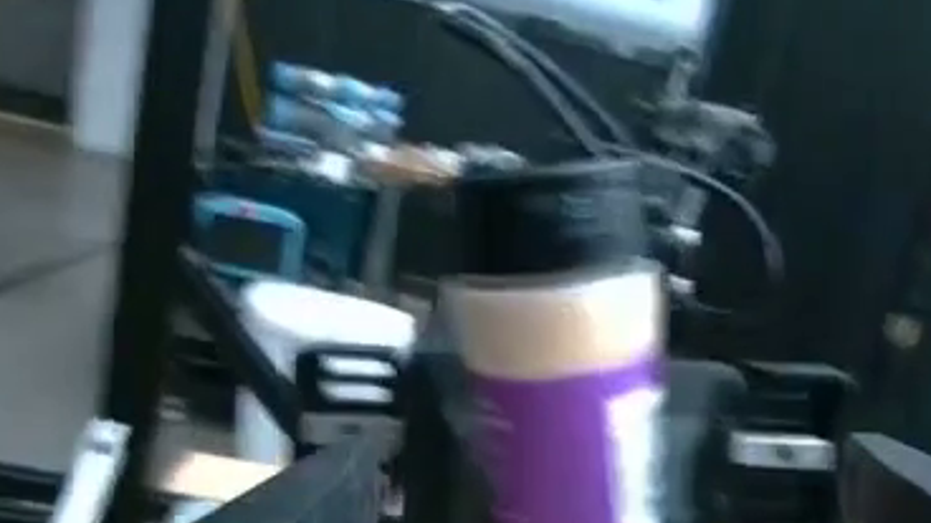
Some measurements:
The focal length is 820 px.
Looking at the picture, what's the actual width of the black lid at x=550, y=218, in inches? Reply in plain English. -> Somewhere near 0.8 inches.
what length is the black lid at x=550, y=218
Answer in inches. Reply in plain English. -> I'd guess 1.6 inches.
